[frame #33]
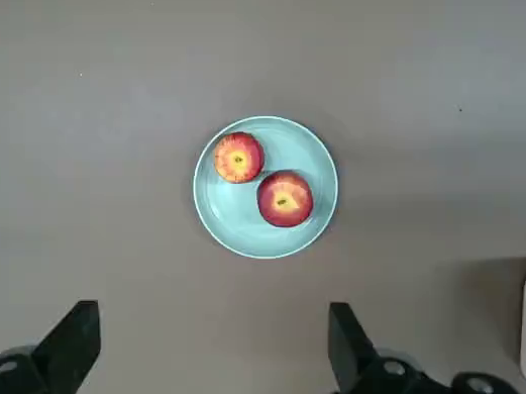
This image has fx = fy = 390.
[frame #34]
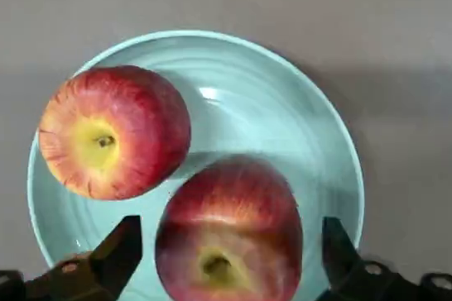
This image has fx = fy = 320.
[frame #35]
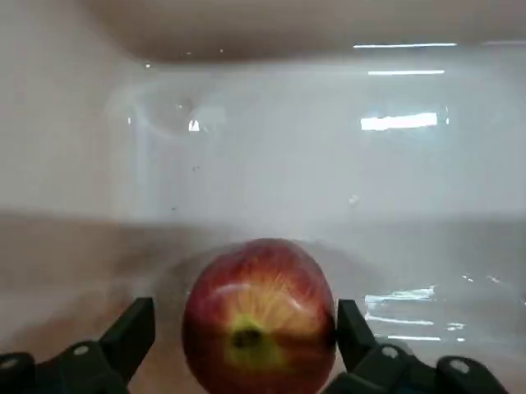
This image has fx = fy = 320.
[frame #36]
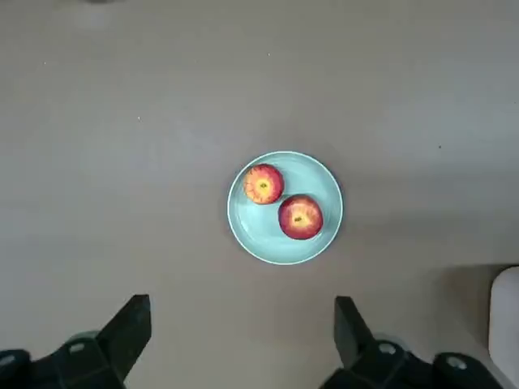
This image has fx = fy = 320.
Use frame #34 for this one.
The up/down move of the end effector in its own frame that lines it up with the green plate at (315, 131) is 0.040 m up.
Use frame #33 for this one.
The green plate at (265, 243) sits 0.409 m from the gripper's fingertips.
